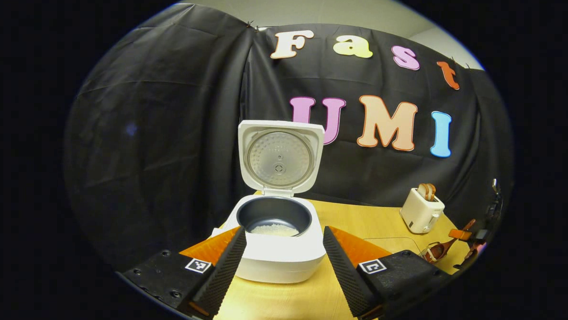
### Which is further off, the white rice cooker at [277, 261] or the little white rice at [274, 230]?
The little white rice is further.

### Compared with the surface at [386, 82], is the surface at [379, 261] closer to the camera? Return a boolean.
true

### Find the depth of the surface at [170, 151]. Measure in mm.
I'd say 496 millimeters.

